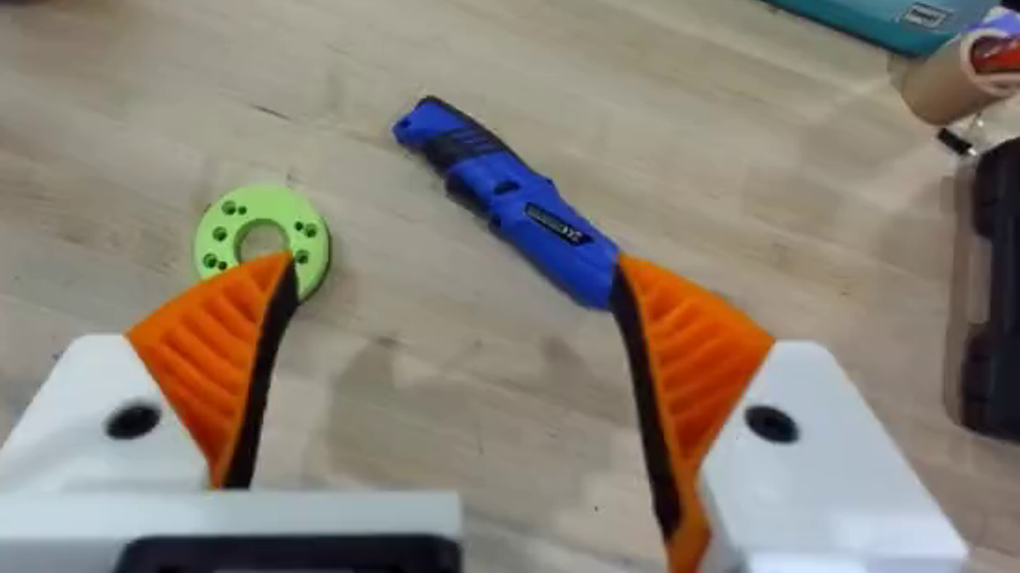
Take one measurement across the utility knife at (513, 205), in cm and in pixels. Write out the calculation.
Physical span ≈ 4.9 cm
Opposite edges: (492, 228), (542, 176)
Span in pixels = √((542 − 492)² + (228 − 176)²) = 72 px
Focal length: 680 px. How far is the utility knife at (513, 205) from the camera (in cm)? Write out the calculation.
Depth = focal length × physical span ÷ span in pixels = 680 × 4.9 ÷ 72 = 46.3 cm
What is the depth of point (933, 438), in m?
0.500
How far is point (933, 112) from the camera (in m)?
0.553
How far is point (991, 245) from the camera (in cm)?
54.2
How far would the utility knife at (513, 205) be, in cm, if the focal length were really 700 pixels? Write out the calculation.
Depth = focal length × physical span ÷ span in pixels = 700 × 4.9 ÷ 72 = 47.6 cm
